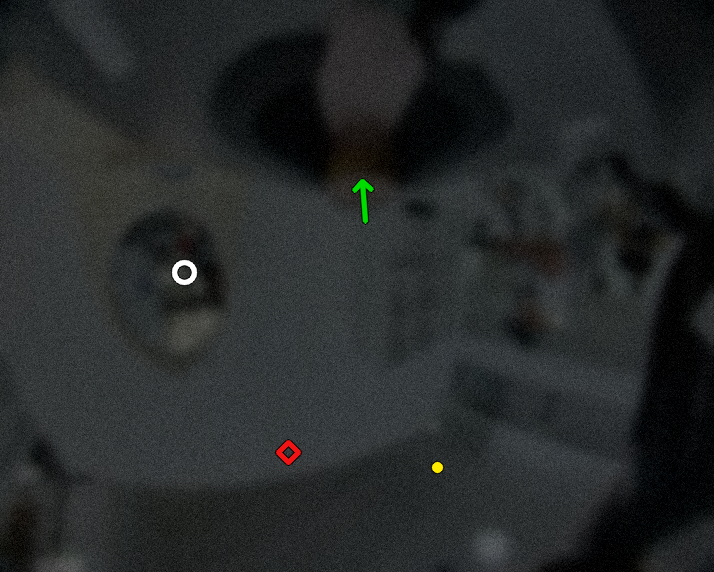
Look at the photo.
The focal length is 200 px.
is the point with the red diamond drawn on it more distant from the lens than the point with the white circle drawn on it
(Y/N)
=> Y
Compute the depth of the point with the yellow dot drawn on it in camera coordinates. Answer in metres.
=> 3.12 m
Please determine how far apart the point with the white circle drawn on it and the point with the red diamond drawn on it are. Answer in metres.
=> 1.23 m
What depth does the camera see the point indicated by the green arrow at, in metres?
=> 0.09 m
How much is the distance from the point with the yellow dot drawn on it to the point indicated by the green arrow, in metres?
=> 5.12 m
